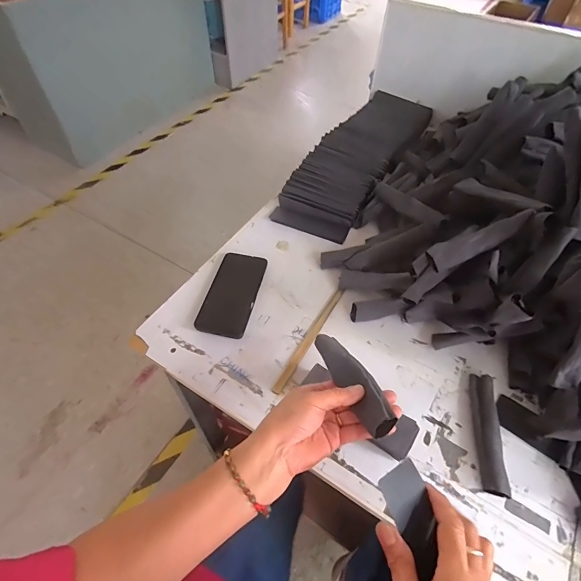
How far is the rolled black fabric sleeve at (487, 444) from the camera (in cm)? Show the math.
Opposite edges: (477, 376), (497, 495)
Actual size across the line of sight ≈ 15.8 cm
Size in pixels = √((497 − 477)² + (495 − 376)²) = 121 px
Focal length ≈ 370 px
Depth = focal length × actual size / size in pixels = 370 × 15.8 / 121 = 48.3 cm
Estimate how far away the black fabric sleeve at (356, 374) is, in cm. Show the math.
Opposite edges: (319, 334), (387, 434)
Actual size across the line of sight ≈ 13.8 cm
Size in pixels = √((387 − 319)² + (434 − 334)²) = 121 px
Depth = focal length × actual size / size in pixels = 370 × 13.8 / 121 = 42.2 cm
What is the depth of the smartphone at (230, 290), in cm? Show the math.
Opposite edges: (245, 254), (216, 335)
Actual size across the line of sight ≈ 14.2 cm
Size in pixels = √((245 − 216)² + (335 − 254)²) = 86 px
Depth = focal length × actual size / size in pixels = 370 × 14.2 / 86 = 61.1 cm
